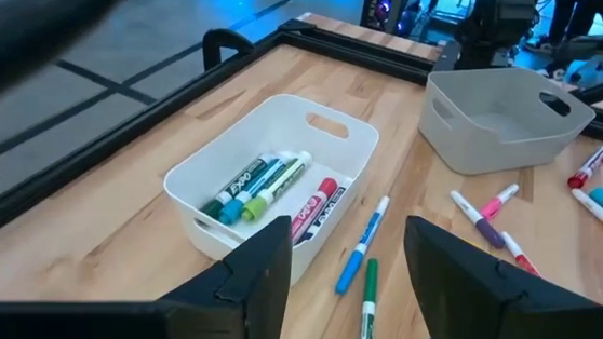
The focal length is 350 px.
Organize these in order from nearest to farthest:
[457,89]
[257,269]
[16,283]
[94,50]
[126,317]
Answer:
1. [126,317]
2. [257,269]
3. [16,283]
4. [457,89]
5. [94,50]

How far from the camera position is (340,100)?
58.0cm

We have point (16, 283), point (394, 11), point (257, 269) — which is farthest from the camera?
point (394, 11)

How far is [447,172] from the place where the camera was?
0.462 meters

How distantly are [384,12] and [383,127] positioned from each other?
2176 millimetres

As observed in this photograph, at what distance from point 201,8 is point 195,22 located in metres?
0.328

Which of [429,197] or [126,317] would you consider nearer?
[126,317]

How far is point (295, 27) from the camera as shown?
0.741 m

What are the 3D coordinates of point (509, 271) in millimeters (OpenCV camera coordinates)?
(42, 21, 68)

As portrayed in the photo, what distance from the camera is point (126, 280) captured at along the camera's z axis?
0.328 meters

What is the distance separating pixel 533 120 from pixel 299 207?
1.312 ft

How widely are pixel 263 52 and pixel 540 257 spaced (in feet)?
1.837

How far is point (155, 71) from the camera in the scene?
2.361 m

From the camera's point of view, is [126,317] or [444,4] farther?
[444,4]

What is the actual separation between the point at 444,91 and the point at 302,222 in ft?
1.048

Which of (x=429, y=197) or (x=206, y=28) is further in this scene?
(x=206, y=28)

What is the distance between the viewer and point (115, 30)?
2787 millimetres

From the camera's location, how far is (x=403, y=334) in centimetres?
30.1

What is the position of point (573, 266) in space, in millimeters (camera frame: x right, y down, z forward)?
(295, 105, 360)

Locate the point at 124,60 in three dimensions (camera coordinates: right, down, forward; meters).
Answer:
(-1.205, -0.742, 2.451)

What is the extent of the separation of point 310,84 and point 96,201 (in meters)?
0.374

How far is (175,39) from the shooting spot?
274.2 centimetres

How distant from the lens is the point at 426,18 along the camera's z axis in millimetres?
2729
